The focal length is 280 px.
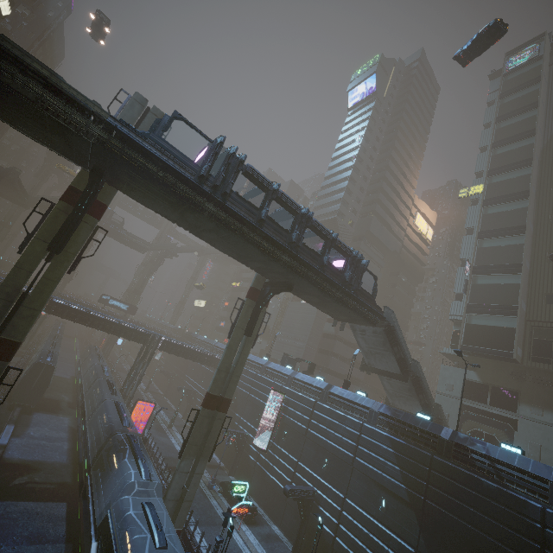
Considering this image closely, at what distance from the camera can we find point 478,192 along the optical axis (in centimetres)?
4838

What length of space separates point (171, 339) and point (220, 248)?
24.7 meters

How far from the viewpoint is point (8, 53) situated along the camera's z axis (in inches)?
416

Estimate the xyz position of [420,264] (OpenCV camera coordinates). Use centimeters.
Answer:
(3736, -303, 7181)

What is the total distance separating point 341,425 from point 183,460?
14.5 meters

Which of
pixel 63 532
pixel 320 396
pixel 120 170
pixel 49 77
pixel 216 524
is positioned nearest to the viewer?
pixel 49 77

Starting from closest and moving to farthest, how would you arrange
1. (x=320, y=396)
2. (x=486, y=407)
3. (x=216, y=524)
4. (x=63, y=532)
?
(x=63, y=532) → (x=216, y=524) → (x=320, y=396) → (x=486, y=407)

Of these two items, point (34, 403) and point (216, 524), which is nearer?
point (216, 524)

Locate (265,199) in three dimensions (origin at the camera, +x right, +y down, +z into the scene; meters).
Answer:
(-0.70, -4.98, 17.81)

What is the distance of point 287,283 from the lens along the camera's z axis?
21.7m

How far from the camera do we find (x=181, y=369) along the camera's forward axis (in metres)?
59.5

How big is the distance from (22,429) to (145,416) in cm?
1607

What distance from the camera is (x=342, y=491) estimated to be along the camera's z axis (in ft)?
78.1

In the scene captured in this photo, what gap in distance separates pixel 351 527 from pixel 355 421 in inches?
299

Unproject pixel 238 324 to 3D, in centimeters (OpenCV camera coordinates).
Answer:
(-317, 396, 2283)

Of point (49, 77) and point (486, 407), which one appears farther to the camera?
point (486, 407)

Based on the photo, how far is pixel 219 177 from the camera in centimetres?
1532

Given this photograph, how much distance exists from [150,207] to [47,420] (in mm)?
31862

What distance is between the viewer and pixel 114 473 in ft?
60.8

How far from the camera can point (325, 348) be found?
166 feet

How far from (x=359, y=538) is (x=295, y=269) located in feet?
69.6

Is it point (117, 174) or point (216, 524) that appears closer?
point (117, 174)

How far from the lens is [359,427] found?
25016 mm
